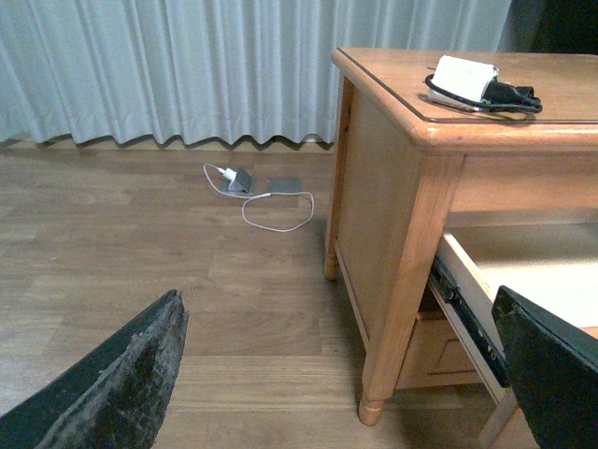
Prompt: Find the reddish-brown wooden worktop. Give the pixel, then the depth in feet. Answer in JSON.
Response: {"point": [383, 79], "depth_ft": 1.4}

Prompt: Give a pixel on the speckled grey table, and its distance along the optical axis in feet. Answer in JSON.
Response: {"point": null, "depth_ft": null}

